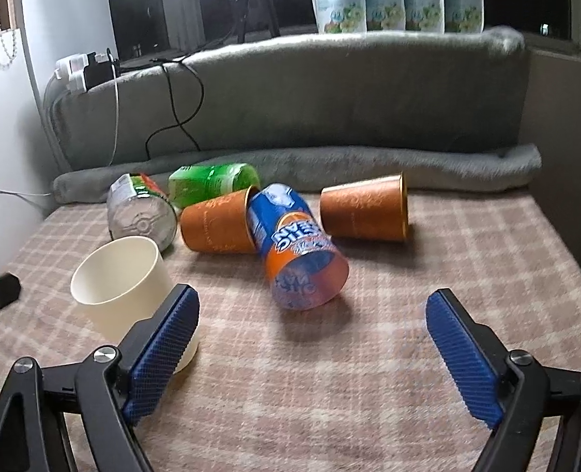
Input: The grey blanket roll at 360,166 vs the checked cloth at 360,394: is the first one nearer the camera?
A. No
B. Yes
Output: A
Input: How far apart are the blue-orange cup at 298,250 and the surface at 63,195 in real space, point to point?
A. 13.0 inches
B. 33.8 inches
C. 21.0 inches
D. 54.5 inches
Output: C
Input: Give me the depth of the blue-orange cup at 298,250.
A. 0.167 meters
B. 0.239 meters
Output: B
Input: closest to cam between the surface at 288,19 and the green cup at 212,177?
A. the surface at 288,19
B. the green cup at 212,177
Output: B
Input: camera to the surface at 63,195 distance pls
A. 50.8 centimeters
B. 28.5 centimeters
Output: A
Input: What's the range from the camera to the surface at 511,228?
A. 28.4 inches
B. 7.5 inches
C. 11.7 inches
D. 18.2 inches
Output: C
